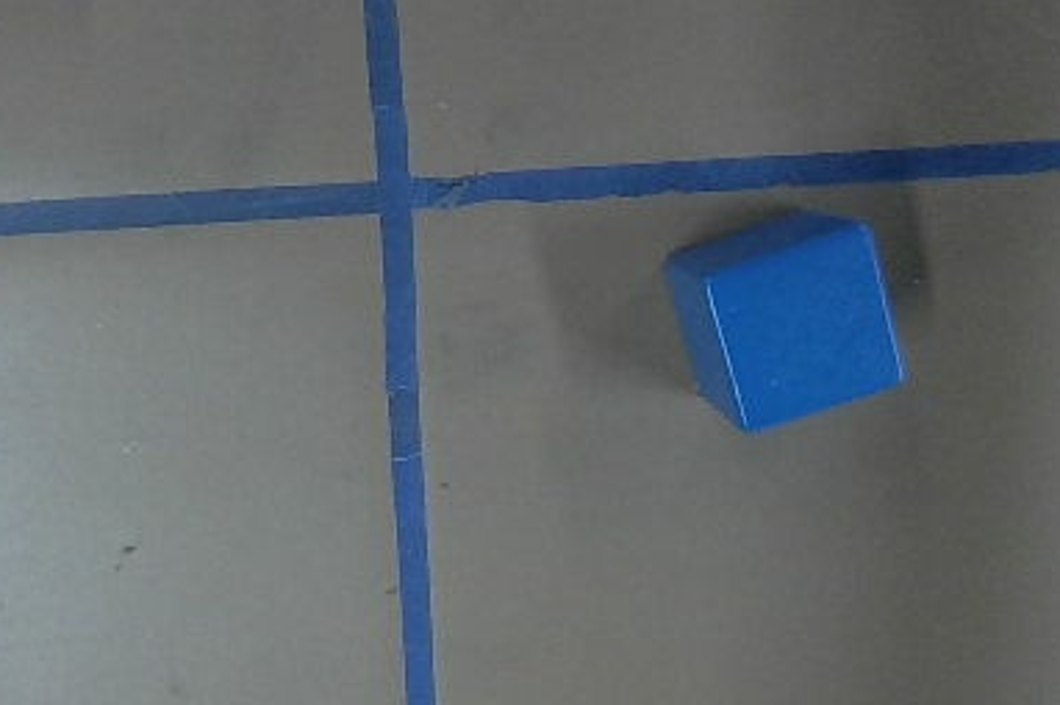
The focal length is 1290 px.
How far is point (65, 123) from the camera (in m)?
0.389
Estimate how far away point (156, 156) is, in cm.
39.3
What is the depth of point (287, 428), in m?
0.417
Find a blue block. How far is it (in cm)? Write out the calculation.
Location: (786, 323)
Edges: (689, 346), (884, 291)
Size in the image = sqrt((884 - 689)^2 + (346 - 291)^2) = 203 px
Real size: about 5.8 cm
Distance = focal length * real size / size in the image = 1290 * 5.8 / 203 = 36.9 cm
